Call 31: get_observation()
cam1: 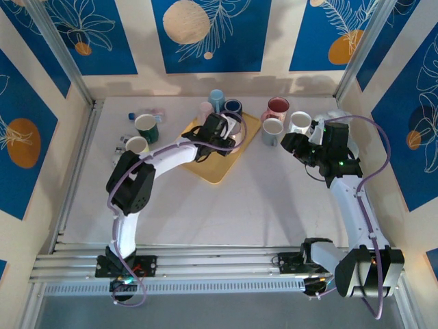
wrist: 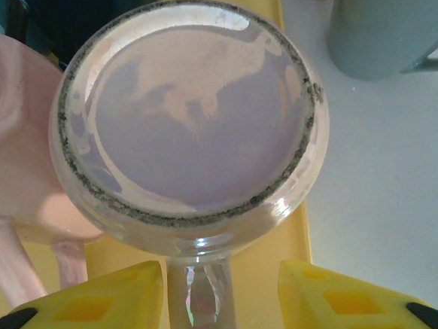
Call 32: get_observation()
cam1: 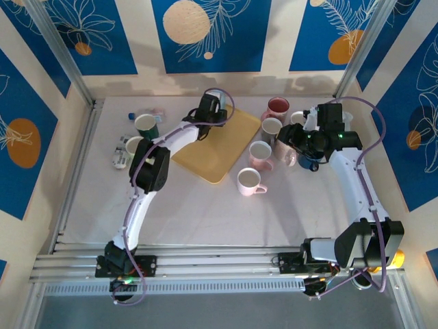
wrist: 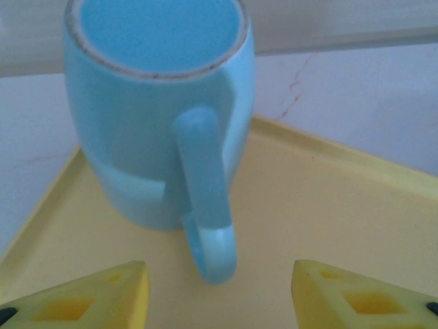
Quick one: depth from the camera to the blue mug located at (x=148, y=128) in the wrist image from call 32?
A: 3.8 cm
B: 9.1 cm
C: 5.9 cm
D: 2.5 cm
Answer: B
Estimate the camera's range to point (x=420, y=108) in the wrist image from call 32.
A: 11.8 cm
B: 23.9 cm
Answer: B
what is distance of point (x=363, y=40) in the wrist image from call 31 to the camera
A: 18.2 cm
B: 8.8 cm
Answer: A
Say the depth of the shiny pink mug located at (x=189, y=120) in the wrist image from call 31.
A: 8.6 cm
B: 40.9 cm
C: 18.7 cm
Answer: A
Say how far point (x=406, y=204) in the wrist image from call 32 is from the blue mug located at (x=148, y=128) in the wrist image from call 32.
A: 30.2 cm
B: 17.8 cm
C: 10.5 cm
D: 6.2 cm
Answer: B
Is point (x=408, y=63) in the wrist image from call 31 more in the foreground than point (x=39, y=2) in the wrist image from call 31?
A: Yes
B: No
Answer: B
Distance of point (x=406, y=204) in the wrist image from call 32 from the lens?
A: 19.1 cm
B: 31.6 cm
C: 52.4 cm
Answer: A
